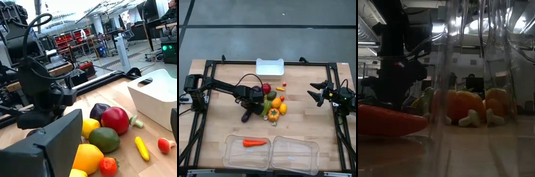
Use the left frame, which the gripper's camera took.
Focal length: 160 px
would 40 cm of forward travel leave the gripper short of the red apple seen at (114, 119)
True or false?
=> false
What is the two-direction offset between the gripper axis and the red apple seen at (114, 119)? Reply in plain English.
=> The end effector points straight at the red apple seen at (114, 119) after shifting 0.4 cm to the left and 14.3 cm down.
